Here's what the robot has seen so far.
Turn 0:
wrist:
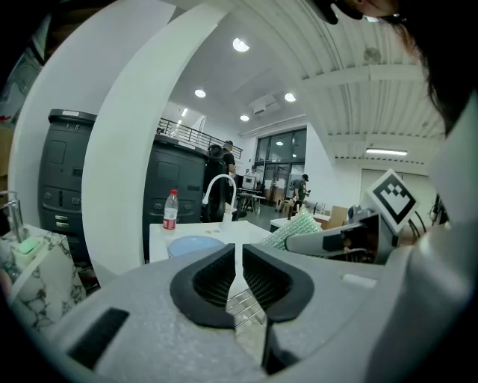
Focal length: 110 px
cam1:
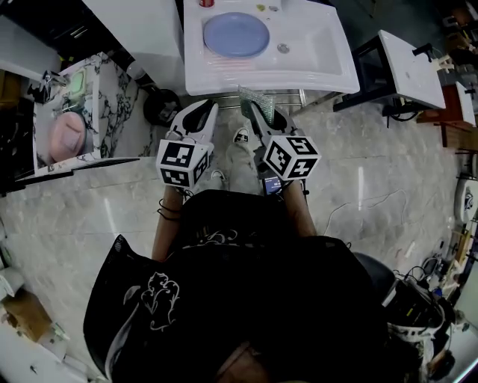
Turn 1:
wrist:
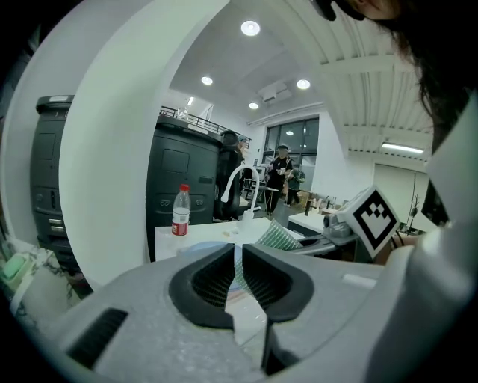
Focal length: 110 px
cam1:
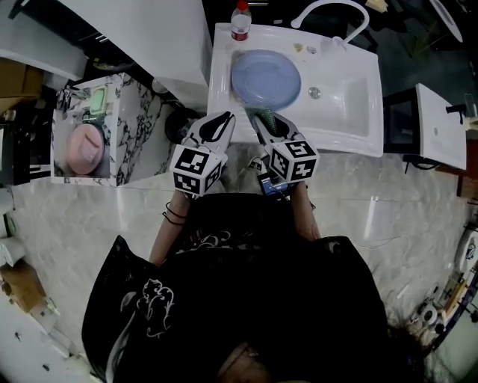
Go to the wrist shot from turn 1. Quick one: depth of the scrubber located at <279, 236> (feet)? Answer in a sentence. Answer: The camera sees the scrubber located at <279, 236> at a depth of 0.5 ft.
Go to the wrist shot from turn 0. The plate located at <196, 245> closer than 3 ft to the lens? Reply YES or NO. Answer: YES
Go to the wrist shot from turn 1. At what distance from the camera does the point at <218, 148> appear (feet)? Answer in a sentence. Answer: Looking through the camera, the point at <218, 148> is about 2.7 ft away.
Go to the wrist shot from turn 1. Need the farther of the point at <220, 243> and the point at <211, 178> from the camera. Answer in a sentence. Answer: Of the point at <220, 243> and the point at <211, 178>, the more remote from the camera is the point at <211, 178>.
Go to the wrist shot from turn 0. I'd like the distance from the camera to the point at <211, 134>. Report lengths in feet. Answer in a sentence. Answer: The point at <211, 134> sits 20.4 ft from the camera.
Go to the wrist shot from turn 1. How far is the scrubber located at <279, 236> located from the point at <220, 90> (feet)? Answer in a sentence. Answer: The scrubber located at <279, 236> and the point at <220, 90> sit about 23.0 ft from each other.
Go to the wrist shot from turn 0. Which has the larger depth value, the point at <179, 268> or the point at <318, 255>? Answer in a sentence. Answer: Between the point at <179, 268> and the point at <318, 255>, the greater distance from the camera belongs to the point at <318, 255>.
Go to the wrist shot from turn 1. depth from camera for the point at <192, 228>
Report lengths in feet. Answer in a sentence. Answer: In camera coordinates, the point at <192, 228> has a depth of 1.6 ft.
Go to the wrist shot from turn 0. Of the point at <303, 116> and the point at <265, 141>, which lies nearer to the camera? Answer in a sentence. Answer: Of the point at <303, 116> and the point at <265, 141>, the one in front from the camera's view is the point at <303, 116>.
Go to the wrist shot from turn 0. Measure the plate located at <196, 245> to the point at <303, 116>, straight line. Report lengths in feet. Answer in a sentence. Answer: The vector from the plate located at <196, 245> to the point at <303, 116> has a length of 21.5 ft.
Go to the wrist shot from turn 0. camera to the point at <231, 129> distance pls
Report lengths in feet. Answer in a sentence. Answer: Measured from the camera, the point at <231, 129> is 23.2 ft away.
